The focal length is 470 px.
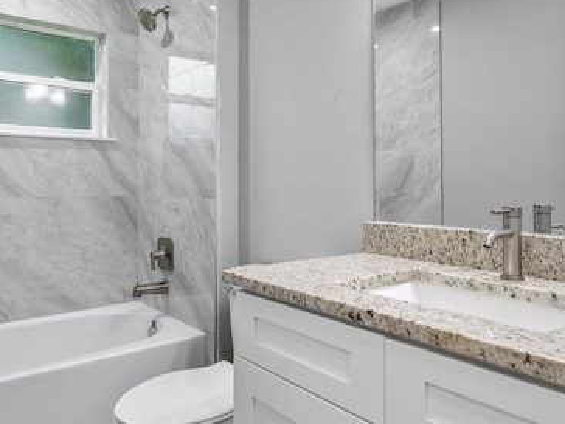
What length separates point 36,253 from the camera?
96.8 inches

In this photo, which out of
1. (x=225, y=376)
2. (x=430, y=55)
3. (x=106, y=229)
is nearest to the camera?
(x=430, y=55)

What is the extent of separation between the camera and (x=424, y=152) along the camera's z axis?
1533 mm

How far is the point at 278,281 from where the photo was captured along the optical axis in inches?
45.7

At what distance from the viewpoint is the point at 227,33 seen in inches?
86.3

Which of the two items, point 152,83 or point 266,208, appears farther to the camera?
point 152,83

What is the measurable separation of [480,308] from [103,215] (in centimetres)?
215

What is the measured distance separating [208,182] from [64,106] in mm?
1077

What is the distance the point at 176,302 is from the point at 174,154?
787mm

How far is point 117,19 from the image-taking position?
2.68m

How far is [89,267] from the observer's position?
266 cm

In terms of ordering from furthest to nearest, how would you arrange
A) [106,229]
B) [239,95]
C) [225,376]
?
[106,229] → [239,95] → [225,376]

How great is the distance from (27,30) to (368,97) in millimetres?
1981

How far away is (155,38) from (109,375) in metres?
1.79

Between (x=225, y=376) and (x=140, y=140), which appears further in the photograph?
(x=140, y=140)

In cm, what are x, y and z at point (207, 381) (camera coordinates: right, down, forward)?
(-30, 66, 188)

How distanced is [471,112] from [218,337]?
1479 mm

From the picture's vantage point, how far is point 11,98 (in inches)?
96.0

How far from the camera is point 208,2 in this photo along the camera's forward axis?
2198 millimetres

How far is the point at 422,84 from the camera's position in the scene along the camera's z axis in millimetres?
1522

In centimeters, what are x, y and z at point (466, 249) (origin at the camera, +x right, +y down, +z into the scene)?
(51, 10, 139)

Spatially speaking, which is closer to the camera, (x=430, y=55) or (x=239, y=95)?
(x=430, y=55)

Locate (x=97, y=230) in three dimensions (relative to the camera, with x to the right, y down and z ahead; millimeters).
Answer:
(-1080, 105, 2682)
